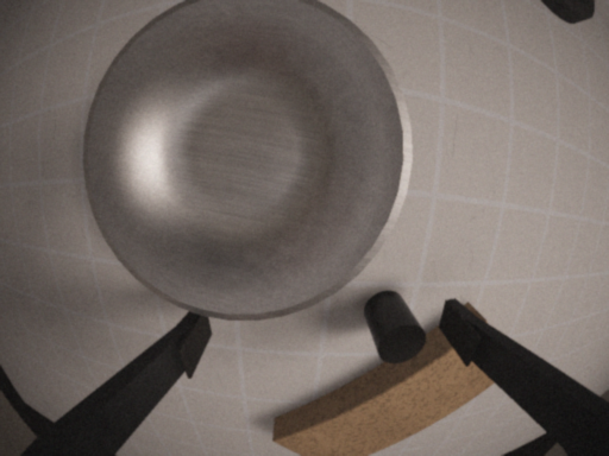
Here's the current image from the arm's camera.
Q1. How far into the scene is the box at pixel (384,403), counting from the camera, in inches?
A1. Around 5.0 inches.

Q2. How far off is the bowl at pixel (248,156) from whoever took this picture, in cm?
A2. Approximately 10.9 centimeters.

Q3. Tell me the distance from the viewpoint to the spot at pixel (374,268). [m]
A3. 0.127 meters, roughly.

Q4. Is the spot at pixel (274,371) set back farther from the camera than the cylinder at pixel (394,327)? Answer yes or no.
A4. Yes.

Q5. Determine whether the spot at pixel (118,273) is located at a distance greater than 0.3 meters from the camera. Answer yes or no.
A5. No.

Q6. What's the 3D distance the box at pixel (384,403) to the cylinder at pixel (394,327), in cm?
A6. Roughly 6.5 centimeters in a straight line.

